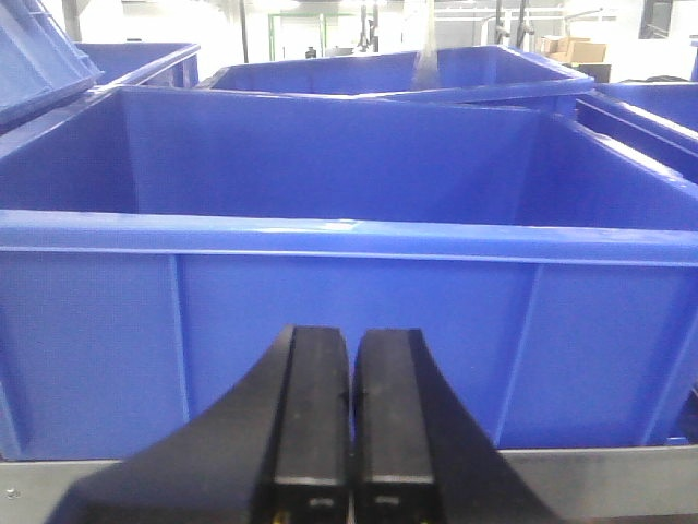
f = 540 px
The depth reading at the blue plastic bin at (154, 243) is 27 cm.
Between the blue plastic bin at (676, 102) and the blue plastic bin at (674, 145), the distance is 34 cm.
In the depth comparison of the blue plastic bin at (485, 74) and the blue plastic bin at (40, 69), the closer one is the blue plastic bin at (40, 69).
